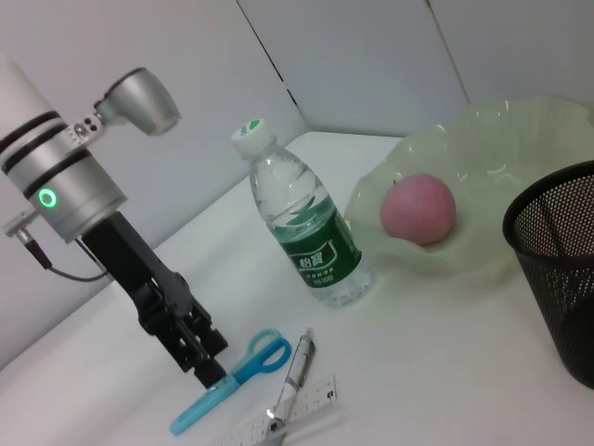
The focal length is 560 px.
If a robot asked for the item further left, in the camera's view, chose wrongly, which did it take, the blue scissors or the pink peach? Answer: the pink peach
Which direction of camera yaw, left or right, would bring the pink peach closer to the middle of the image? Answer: right
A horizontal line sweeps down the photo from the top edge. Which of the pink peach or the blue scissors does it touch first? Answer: the pink peach
